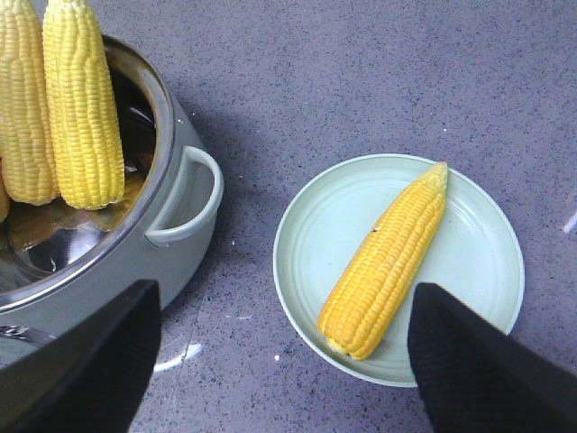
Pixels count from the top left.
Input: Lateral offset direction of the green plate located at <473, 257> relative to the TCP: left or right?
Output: Right.
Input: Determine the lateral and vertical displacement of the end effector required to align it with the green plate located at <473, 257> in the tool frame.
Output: Right by 0.153 m, down by 0.105 m.
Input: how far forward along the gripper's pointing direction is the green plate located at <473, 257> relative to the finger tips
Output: 0.227 m.
